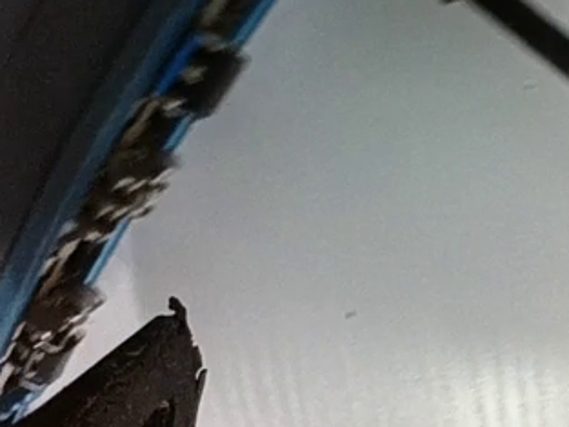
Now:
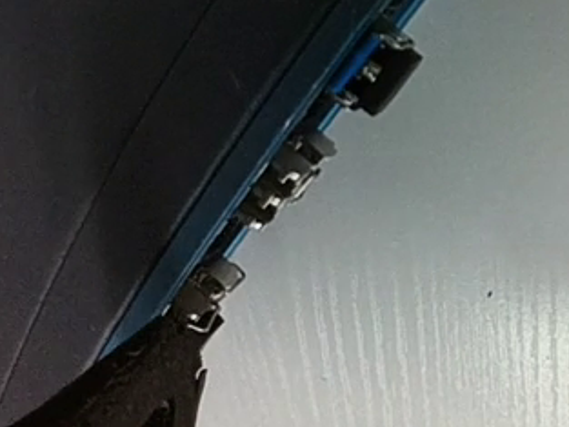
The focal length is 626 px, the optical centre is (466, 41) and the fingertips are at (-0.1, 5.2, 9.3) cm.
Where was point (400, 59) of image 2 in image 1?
[226, 60]
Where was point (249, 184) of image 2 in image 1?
[83, 187]
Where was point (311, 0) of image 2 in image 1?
out of view
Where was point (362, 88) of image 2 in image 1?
[189, 90]
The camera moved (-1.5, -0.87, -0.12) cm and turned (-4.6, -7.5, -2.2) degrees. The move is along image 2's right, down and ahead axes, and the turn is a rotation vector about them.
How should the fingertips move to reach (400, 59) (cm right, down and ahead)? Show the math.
Match in image 1: (226, 60)
Lens distortion: too large to triangulate
Depth by eye ≈ 9.6 cm
Right of the camera = (x - centre x) · depth / focal length = (400 - 466) · 9.6 / 626 = -1.0 cm
Down from the camera = (y - centre y) · depth / focal length = (59 - 41) · 9.6 / 626 = 0.3 cm
Offset = (right, down, depth) - fingertips = (-1.0, 0.3, 9.6) - (-0.1, 5.2, 9.3) = (-0.9, -4.9, 0.3) cm
If I closed now, would that point be between the fingertips? no
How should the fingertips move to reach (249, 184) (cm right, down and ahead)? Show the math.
Match in image 1: (83, 187)
Lens distortion: too large to triangulate
Depth by eye ≈ 9.4 cm
Right of the camera ≈ -3.5 cm
Down from the camera ≈ 2.3 cm
Offset = (right, down, depth) - fingertips = (-3.5, 2.3, 9.4) - (-0.1, 5.2, 9.3) = (-3.4, -2.9, 0.1) cm
If I closed now, would that point be between the fingertips? no
